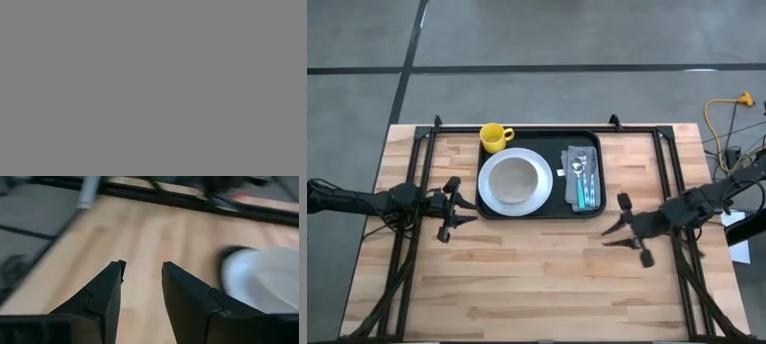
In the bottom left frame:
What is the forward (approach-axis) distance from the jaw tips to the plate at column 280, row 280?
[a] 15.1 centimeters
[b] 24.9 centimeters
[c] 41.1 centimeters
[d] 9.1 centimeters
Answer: [b]
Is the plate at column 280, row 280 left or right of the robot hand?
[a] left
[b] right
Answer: [b]
